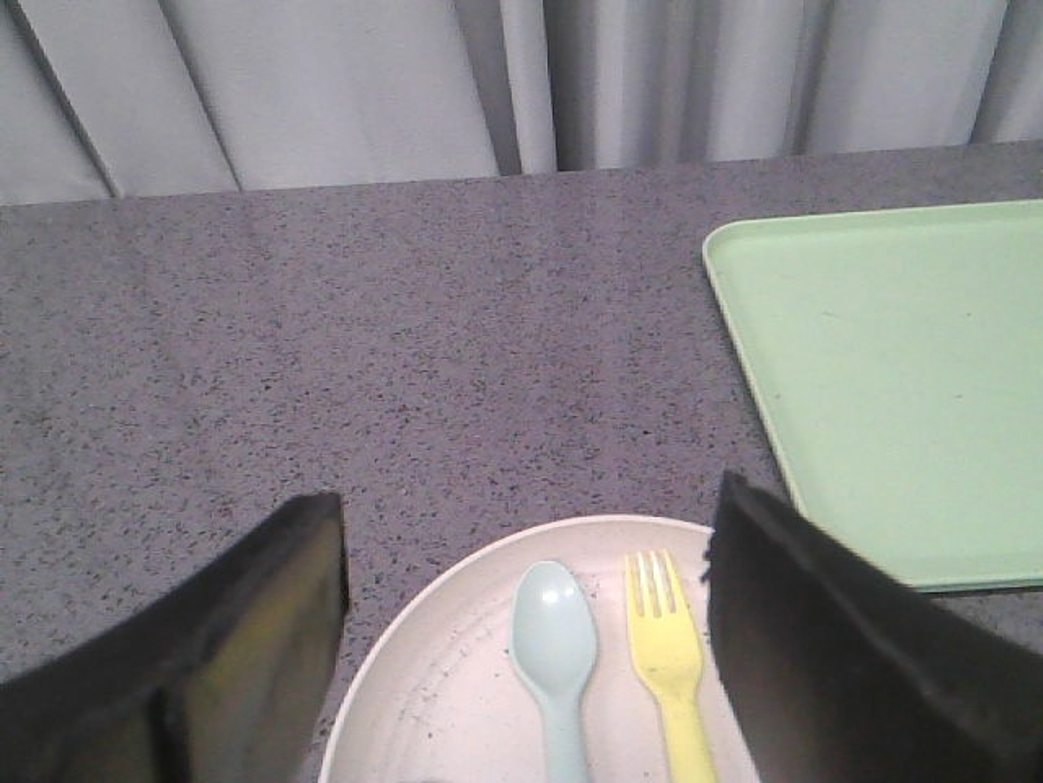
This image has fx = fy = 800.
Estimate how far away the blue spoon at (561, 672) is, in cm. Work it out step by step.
Physical size ≈ 2.7 cm
Opposite edges: (519, 672), (592, 672)
Size in the image = 592 - 519 = 73 px
Distance from the camera = focal length * physical size / size in the image = 800 * 2.7 / 73 = 29.6 cm
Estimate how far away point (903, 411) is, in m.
0.389
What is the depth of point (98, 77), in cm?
53.8
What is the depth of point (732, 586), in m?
0.104
